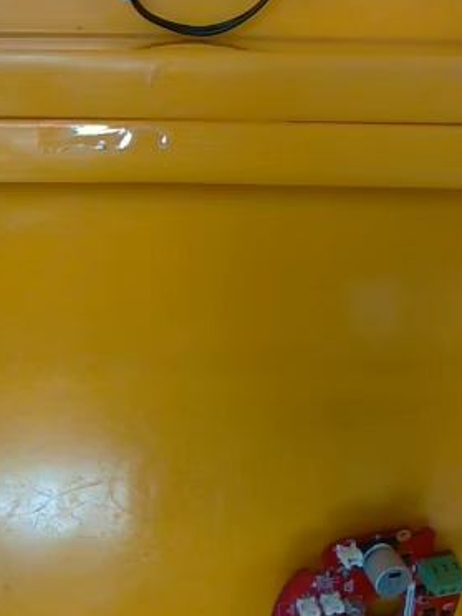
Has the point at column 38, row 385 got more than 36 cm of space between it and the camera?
nope
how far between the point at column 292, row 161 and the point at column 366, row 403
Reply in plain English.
A string stretched from the point at column 292, row 161 to the point at column 366, row 403 would measure 13.1 cm.
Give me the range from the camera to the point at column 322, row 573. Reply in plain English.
From the viewpoint of this photo, the point at column 322, row 573 is 28.0 cm away.
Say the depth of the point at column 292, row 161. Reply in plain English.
The range from the camera to the point at column 292, row 161 is 16.4 cm.
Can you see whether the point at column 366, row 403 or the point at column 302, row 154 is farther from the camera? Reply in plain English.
Of the point at column 366, row 403 and the point at column 302, row 154, the more remote from the camera is the point at column 366, row 403.
